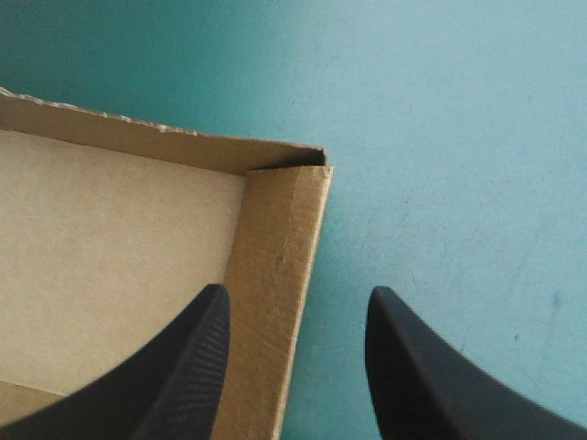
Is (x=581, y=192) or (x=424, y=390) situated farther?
(x=581, y=192)

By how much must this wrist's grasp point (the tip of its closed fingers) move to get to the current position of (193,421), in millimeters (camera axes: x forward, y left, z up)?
(-37, 20, -10)

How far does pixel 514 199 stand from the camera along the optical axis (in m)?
0.32

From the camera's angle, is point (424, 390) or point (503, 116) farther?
point (503, 116)

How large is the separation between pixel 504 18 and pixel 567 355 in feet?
0.79

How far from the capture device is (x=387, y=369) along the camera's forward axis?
0.10 meters

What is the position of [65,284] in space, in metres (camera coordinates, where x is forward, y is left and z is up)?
(0.310, 0.154, -0.058)

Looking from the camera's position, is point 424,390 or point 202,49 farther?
point 202,49

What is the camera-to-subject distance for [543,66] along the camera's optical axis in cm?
33.3

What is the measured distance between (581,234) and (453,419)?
0.31 m

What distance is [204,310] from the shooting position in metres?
0.10

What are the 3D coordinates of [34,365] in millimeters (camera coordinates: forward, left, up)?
(302, 171, -110)

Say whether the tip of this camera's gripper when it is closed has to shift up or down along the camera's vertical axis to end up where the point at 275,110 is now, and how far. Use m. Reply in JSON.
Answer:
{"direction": "up", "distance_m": 0.098}

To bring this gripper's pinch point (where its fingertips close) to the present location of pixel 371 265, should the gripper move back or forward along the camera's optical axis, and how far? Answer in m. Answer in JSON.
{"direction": "forward", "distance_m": 0.195}

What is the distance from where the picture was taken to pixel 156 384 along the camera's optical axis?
73 mm

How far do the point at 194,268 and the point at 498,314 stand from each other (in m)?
0.21

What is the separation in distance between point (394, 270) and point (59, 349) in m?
0.23

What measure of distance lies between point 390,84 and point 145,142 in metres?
0.18

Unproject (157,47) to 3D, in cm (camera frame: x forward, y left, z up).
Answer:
(34.5, 10.2, 11.5)

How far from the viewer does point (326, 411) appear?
305mm

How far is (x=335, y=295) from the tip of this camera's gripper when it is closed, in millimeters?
198

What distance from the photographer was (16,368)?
302 millimetres

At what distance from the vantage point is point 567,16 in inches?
13.28

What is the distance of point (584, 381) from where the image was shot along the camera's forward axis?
30.2cm

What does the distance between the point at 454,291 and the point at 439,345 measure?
241 millimetres
